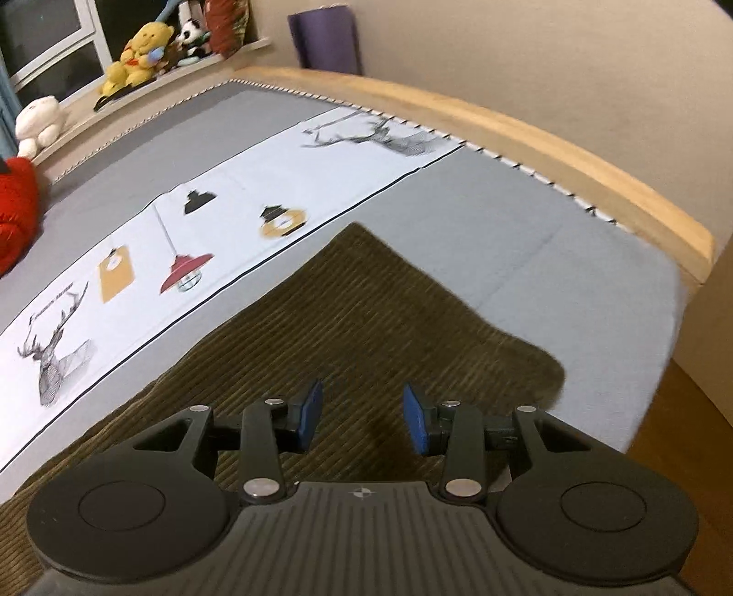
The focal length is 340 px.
The pants near (366,312) or pixel (287,146): which one is nearer the camera? Use a full sentence. Comparing how far the pants near (366,312) and pixel (287,146) are from the camera, the nearer is the pants near (366,312).
depth of pixel (171,200)
Use inches. A rough figure will do. Tell me briefly. Along the camera's viewing axis, pixel (171,200) is 20 inches out.
In this image, which is closer: pixel (330,190) or pixel (500,74)? Use a full sentence. In the comparison between pixel (330,190) and pixel (500,74), the closer to the camera is pixel (330,190).
How far from the camera would you say pixel (143,157) is? Use inches. A rough figure will do. Use a full sentence. Seen from the camera, pixel (143,157) lies at a depth of 28 inches.
